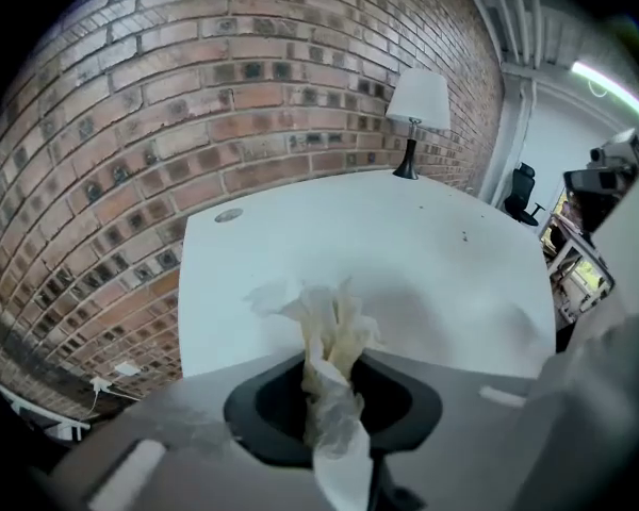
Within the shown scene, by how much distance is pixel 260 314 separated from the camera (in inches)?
5.41

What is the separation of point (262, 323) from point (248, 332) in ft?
0.048

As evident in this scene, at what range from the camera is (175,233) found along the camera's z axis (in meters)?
0.319

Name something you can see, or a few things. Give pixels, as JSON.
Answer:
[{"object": "tissue", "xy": [330, 318]}]

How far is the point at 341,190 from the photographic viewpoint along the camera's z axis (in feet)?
1.247

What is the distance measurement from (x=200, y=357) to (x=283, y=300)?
9.1 centimetres

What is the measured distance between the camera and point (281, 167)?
39.7cm

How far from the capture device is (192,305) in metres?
0.144

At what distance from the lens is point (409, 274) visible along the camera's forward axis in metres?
0.169

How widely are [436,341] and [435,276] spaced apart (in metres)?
0.083

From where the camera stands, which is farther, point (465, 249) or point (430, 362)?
point (465, 249)

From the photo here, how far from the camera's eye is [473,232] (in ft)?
0.786

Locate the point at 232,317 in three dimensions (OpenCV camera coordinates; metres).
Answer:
(-0.082, 0.057, 0.135)

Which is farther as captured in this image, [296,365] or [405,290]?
[405,290]

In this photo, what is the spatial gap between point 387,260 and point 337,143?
430 millimetres

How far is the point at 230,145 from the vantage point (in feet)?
0.989

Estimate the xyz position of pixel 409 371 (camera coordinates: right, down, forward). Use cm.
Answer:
(4.6, 5.9, 6.4)

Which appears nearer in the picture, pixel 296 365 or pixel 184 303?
pixel 296 365
